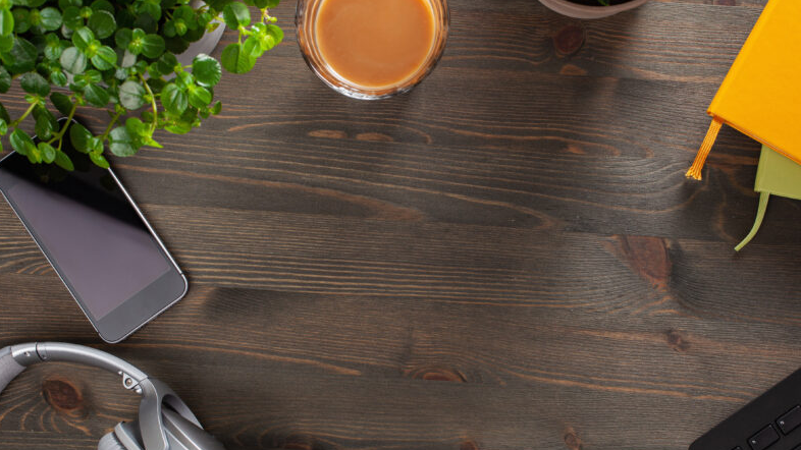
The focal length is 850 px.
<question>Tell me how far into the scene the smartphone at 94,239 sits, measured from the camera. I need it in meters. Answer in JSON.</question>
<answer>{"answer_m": 0.508}</answer>
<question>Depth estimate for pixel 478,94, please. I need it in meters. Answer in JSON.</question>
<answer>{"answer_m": 0.502}</answer>
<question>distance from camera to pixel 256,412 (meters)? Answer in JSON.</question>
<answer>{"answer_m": 0.516}</answer>
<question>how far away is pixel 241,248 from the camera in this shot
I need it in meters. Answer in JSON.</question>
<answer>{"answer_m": 0.510}</answer>
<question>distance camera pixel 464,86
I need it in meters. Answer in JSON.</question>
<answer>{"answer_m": 0.501}</answer>
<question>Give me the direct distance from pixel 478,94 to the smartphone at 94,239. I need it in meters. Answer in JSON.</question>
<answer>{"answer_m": 0.246}</answer>
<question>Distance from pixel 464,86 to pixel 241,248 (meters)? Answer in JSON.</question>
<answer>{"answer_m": 0.165}</answer>
